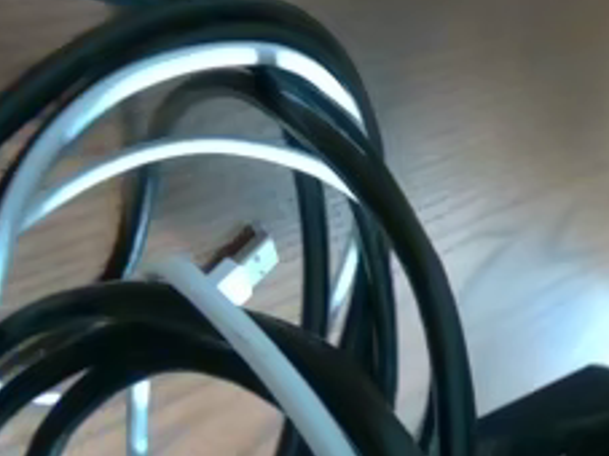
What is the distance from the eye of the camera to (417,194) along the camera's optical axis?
30.9 cm

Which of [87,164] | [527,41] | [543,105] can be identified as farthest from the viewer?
[543,105]

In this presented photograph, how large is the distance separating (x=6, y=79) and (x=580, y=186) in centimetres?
33.7

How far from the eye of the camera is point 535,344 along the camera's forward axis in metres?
0.507

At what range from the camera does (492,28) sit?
298 mm

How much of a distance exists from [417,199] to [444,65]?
5.0cm

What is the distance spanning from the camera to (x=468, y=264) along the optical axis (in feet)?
1.216

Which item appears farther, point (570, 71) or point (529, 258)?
point (529, 258)

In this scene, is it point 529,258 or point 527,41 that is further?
point 529,258

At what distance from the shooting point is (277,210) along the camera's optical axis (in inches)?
9.81

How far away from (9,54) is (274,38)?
4.9 cm

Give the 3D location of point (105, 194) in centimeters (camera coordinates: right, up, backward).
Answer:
(-4.2, 0.7, -20.0)

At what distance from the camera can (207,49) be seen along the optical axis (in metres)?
0.148

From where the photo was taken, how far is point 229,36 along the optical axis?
0.488 feet

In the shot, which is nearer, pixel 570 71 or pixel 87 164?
pixel 87 164

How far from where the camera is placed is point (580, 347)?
605mm

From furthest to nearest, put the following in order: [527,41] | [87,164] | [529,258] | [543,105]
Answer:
[529,258] > [543,105] > [527,41] > [87,164]

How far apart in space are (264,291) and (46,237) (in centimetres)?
8.0

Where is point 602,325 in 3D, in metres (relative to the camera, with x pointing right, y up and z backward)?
(0.221, -0.072, -0.621)

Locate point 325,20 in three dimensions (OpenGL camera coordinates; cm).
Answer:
(0.6, 5.3, -23.1)

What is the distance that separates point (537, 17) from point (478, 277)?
0.122 m

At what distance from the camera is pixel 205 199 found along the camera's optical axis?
0.740 ft

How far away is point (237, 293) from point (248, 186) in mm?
29
